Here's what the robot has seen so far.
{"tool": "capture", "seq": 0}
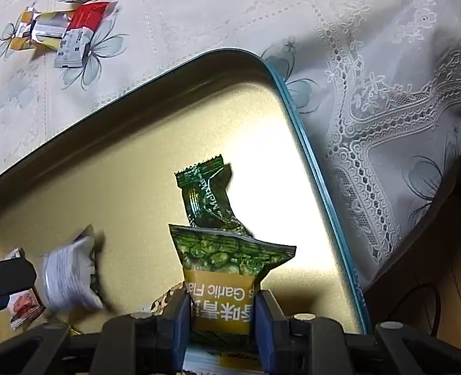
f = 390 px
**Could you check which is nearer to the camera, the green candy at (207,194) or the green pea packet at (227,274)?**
green pea packet

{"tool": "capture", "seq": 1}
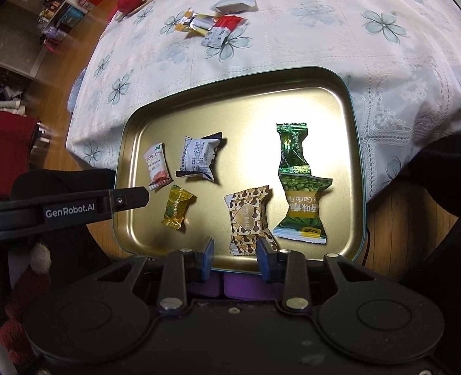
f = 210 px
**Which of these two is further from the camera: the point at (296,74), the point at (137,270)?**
point at (296,74)

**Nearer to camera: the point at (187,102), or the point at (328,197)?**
point at (328,197)

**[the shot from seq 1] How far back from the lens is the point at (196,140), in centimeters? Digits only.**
24.8

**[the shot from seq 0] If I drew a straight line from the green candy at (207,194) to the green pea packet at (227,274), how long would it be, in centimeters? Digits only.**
9.6

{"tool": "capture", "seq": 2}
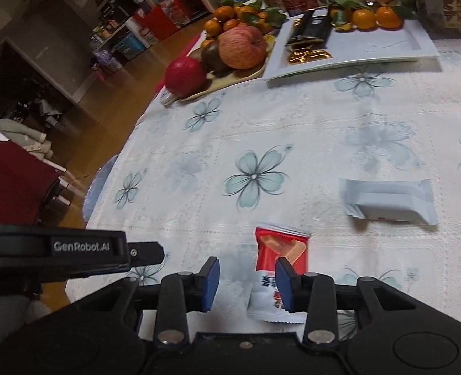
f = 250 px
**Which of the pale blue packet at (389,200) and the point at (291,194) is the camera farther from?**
point at (291,194)

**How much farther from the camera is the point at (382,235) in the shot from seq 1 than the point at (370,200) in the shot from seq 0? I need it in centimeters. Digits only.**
19.1

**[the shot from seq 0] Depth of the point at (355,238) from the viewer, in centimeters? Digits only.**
23.3

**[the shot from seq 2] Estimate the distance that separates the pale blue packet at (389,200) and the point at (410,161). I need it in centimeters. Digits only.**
6.2

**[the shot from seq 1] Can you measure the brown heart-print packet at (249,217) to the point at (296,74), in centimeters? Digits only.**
16.3

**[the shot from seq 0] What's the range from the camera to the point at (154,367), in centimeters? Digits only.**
9.4

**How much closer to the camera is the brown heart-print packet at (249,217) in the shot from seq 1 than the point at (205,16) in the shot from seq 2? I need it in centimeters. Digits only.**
196.9

